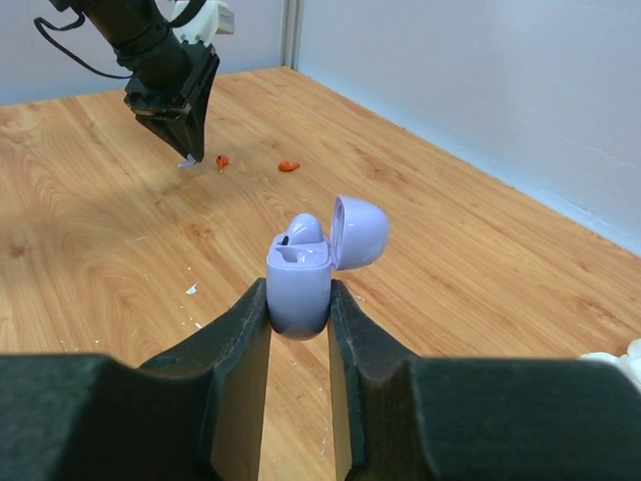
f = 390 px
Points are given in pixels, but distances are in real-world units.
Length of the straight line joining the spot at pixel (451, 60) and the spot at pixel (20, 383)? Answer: ~69.9 cm
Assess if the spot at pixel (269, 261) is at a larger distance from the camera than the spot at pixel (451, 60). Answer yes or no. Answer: no
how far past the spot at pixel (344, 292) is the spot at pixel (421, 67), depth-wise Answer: ~53.4 cm
